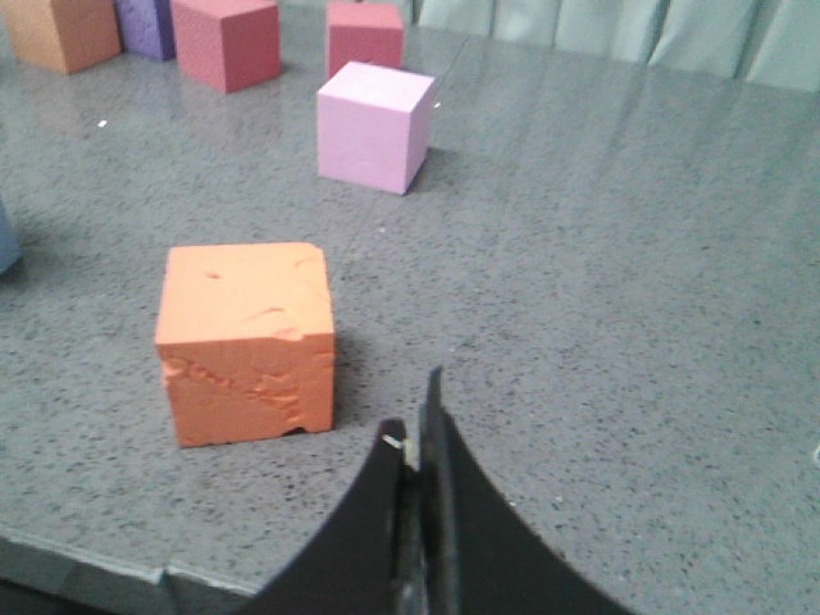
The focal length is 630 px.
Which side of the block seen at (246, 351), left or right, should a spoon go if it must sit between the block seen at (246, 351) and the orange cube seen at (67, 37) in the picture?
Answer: Left
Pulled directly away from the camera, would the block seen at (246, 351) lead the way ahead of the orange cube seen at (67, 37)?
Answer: No
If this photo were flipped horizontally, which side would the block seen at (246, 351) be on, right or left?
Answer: Right
